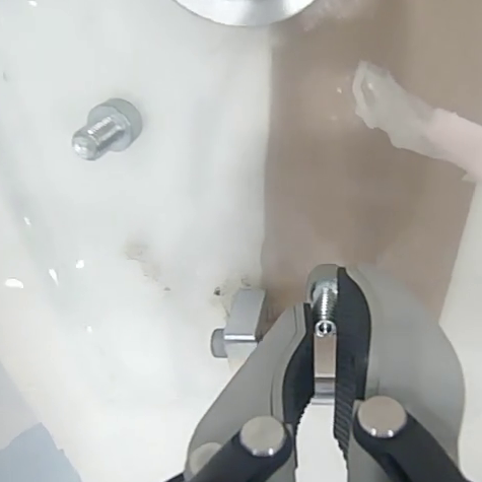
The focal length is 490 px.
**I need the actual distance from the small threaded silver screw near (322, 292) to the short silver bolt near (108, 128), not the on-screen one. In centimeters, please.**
That's roughly 7.0 cm.

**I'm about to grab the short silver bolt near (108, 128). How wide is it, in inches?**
Probably around 0.5 in.

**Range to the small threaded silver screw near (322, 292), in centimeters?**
It's roughly 12.4 cm from the lens.

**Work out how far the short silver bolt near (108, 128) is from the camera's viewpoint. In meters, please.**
Close to 0.125 m.

